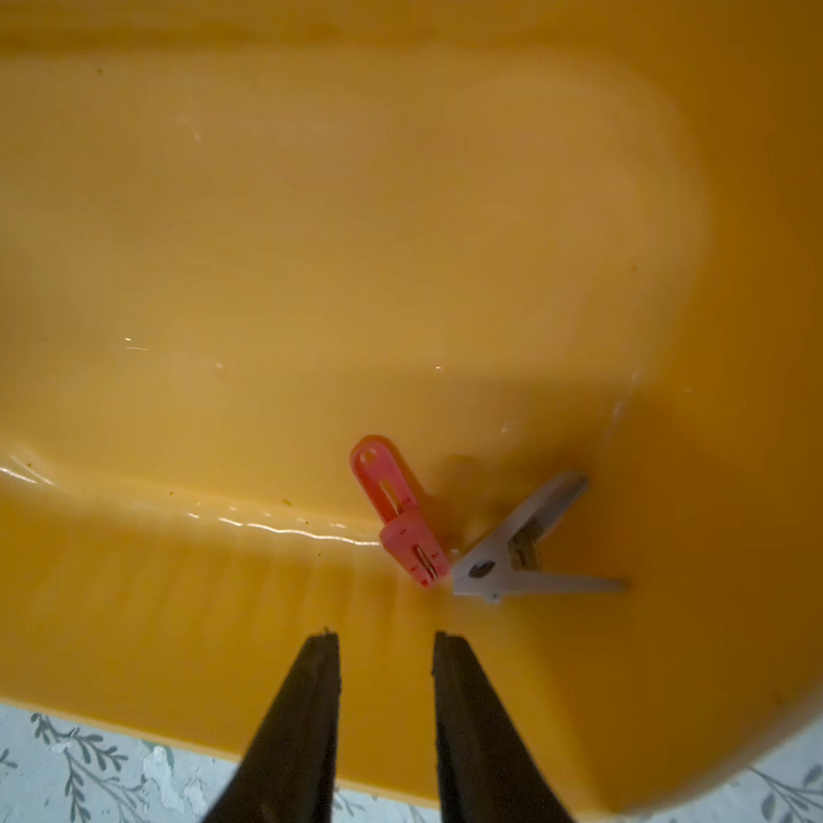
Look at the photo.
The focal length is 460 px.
Query: Which way, left or right in the camera's view, would the red clothespin seen at <397, 511> move if kicked on the side turned away from the grey clothespin seen at <521, 547>?
Result: Right.
Query: In the camera image, which one lacks the other on its right side: the grey clothespin seen at <521, 547> or the red clothespin seen at <397, 511>?
Result: The grey clothespin.
